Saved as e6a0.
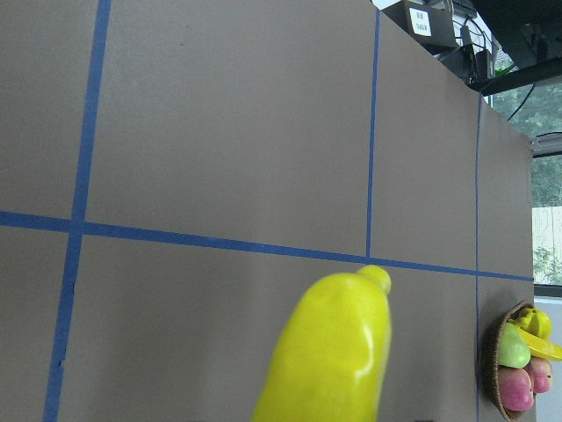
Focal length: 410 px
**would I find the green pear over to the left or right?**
Right.

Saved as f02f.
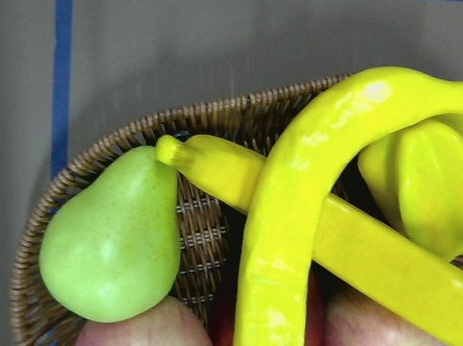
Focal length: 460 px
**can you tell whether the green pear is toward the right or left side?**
Left.

